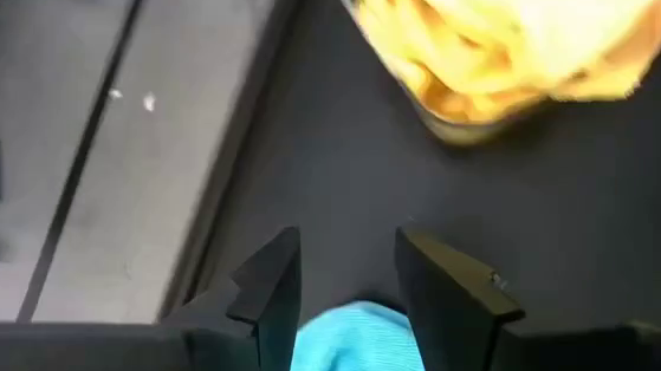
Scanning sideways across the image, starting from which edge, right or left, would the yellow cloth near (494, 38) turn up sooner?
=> right
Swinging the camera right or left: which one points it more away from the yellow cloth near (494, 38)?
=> left
